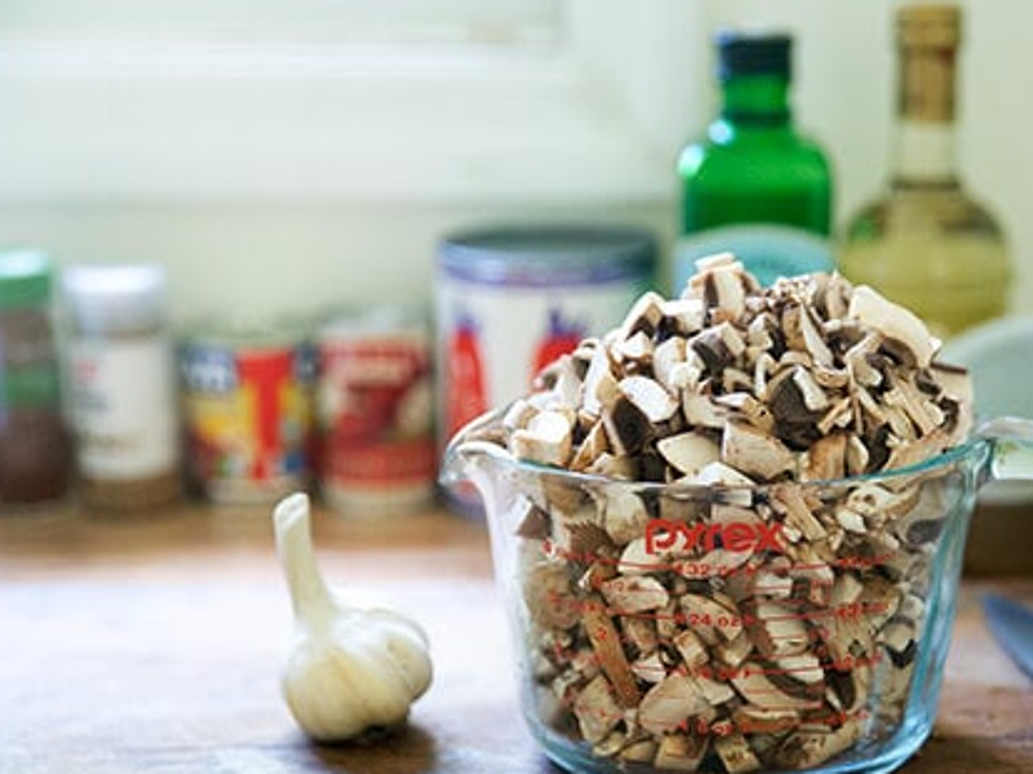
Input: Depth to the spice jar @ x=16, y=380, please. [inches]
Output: 49.7 inches, roughly.
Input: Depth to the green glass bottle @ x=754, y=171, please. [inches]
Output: 48.7 inches, roughly.
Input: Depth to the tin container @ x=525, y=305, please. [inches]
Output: 48.8 inches, roughly.
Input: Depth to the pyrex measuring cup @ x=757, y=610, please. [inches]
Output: 38.7 inches, roughly.
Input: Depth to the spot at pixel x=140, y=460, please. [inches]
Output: 50.2 inches, roughly.
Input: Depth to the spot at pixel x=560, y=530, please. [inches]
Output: 39.1 inches, roughly.
